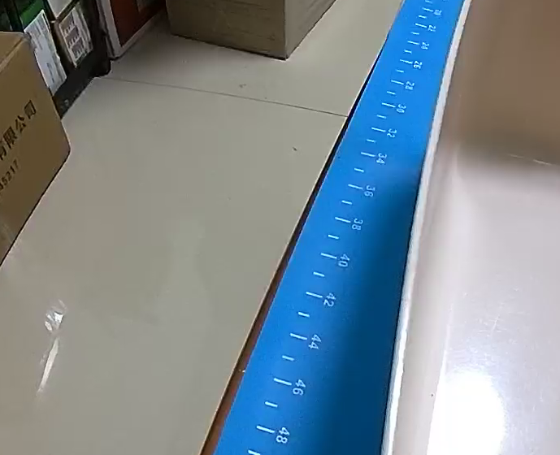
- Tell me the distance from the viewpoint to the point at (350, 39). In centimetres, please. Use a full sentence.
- The distance from the camera to the point at (350, 39) comes out to 104.6 cm.
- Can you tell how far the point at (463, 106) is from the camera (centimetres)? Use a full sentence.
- The range from the camera to the point at (463, 106) is 25.9 cm.
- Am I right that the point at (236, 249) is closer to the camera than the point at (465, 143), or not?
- No.
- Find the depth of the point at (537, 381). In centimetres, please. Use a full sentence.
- The estimated depth of the point at (537, 381) from the camera is 21.5 cm.
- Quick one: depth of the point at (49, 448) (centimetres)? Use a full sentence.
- Along the camera's viewing axis, the point at (49, 448) is 65.2 cm out.
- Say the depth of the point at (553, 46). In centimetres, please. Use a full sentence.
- From the look of it, the point at (553, 46) is 23.7 cm from the camera.
